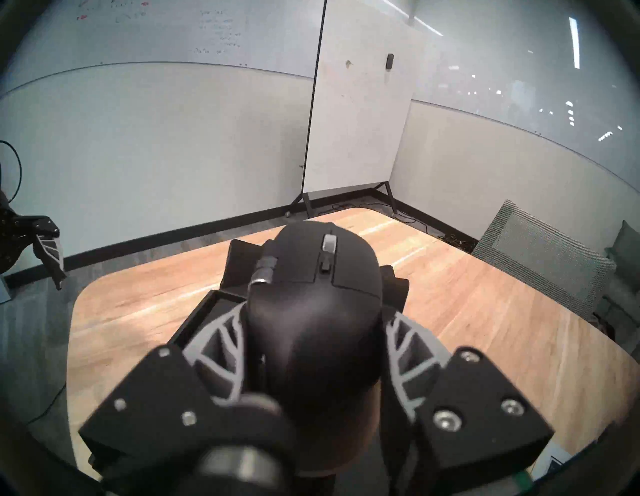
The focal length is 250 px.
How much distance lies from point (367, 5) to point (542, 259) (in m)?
1.957

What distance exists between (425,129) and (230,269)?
8.842 ft

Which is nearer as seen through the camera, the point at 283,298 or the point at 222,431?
the point at 222,431

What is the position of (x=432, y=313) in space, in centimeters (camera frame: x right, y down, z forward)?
(25.3, 15.6, 50.8)

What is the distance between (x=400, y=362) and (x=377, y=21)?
2326 millimetres

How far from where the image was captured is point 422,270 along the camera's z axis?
0.645 m

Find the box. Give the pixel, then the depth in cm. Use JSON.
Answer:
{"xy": [204, 311], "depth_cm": 25.5}

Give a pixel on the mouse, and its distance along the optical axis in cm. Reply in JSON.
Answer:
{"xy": [311, 304], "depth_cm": 9.0}

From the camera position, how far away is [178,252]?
172.6cm

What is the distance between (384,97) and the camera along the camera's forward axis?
2057 millimetres

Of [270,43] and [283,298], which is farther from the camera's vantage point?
[270,43]

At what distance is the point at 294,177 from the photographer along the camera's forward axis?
220.4cm

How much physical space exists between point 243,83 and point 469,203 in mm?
2216

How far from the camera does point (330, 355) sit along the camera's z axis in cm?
9.0

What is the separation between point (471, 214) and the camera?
88.53 inches

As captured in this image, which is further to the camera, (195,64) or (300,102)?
(300,102)

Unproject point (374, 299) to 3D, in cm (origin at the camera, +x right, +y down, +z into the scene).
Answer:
(2.6, 2.6, 10.7)

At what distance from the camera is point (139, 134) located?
4.249 feet

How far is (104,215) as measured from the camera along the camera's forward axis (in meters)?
1.389
